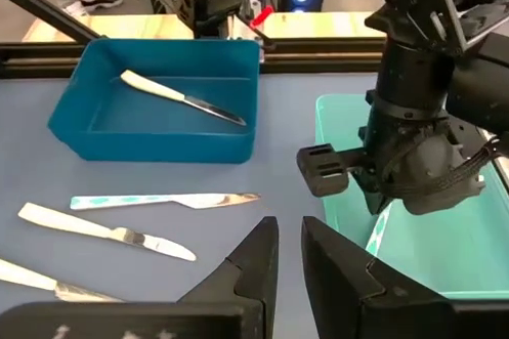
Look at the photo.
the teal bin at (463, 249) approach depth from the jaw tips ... 22.5 centimetres
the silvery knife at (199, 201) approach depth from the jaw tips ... 28.0 centimetres
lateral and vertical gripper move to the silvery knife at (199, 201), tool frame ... left: 9.2 centimetres, down: 11.6 centimetres
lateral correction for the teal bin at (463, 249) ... right
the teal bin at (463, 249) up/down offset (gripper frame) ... down: 15.1 centimetres
